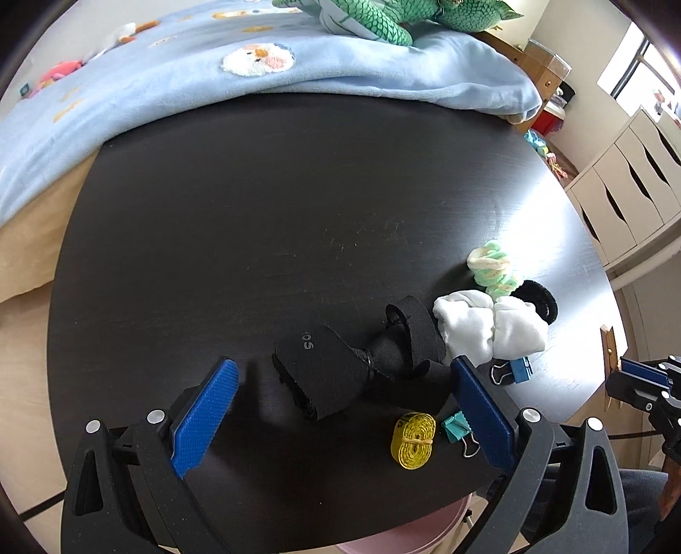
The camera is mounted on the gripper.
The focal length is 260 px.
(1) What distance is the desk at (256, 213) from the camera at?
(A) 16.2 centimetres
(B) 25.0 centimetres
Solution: A
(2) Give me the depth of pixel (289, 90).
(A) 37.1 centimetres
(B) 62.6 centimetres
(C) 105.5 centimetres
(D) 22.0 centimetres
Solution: D
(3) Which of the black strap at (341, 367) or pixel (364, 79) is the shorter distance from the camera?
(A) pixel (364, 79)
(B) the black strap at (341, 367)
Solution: B
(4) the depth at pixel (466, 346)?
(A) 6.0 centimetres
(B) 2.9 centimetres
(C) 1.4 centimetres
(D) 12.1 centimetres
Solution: D
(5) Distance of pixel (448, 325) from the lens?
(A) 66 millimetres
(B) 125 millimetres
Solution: B
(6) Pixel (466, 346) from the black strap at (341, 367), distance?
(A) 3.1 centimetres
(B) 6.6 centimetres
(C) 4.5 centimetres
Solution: B
